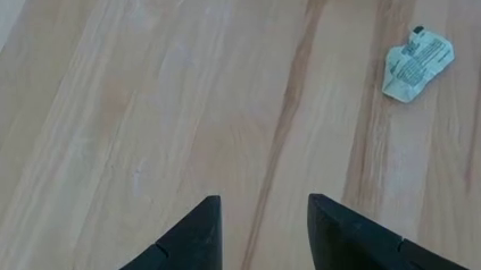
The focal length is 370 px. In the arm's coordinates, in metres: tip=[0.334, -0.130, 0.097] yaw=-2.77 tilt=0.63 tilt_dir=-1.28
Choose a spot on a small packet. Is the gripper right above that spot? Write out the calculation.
Small packet: pixel (416, 61)
Where the gripper would land: (235, 225)
Offset right in the image ≈ 0.114 m
Offset up in the image ≈ 0.100 m
Image right, in the arm's axes = (cos(yaw), sin(yaw)) = (cos(-2.77), sin(-2.77)) = (-0.932, -0.363)
Image up, in the arm's axes = (-sin(yaw), cos(yaw)) = (0.363, -0.932)
Move = offset right * image right + offset up * image up = 0.114 * (-0.932, -0.363) + 0.100 * (0.363, -0.932) = (-0.070, -0.135) m
Goal = tip + move = (0.334, -0.130) + (-0.070, -0.135) = (0.264, -0.265) m
Length of the move = sqrt((-0.070)^2 + (-0.135)^2) = 0.152 m
Lined up (within 0.02 m)? 0.152 >= 0.02, so no
